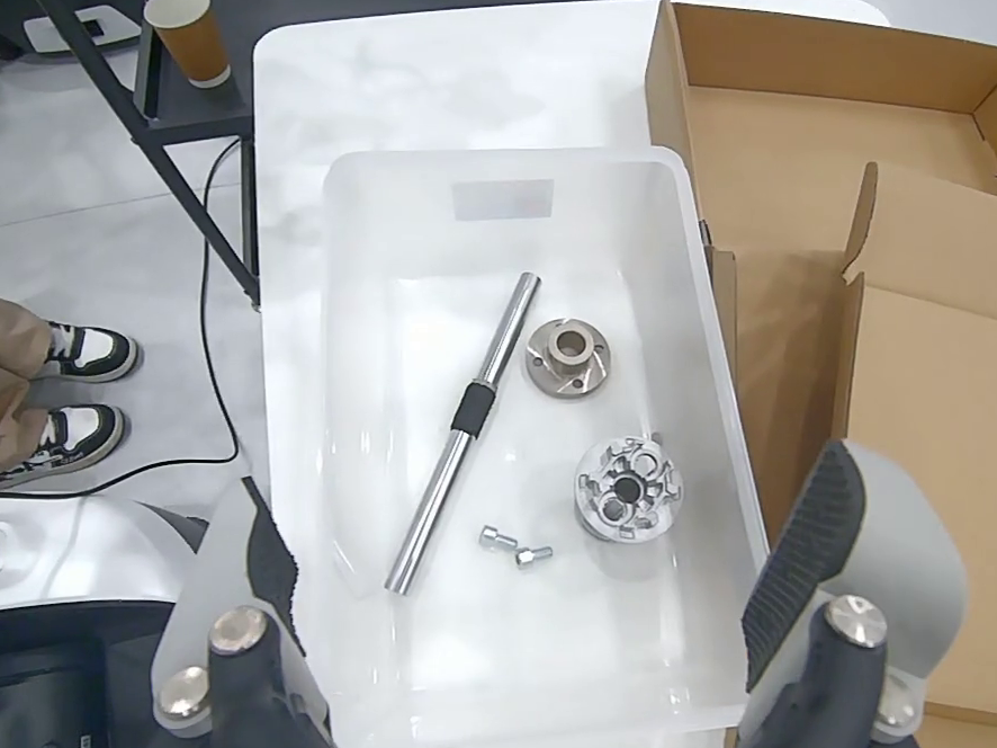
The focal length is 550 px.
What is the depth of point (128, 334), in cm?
104.1
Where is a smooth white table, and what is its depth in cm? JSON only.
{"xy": [437, 76], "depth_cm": 45.3}
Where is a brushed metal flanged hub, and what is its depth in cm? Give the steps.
Position in the image: (569, 358)
Edges: (526, 359), (610, 359)
Span in pixels = 610 - 526 = 84 px
Actual span ≈ 5.5 cm
Depth = focal length × actual span / span in pixels = 550 × 5.5 / 84 = 36.0 cm
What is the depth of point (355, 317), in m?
0.330
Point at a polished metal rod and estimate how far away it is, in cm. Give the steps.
Position in the image: (437, 491)
Edges: (391, 590), (535, 274)
Span in pixels = √((535 - 391)² + (590 - 274)²) = 347 px
Actual span ≈ 21.6 cm
Depth = focal length × actual span / span in pixels = 550 × 21.6 / 347 = 34.2 cm
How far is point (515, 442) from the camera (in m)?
0.343
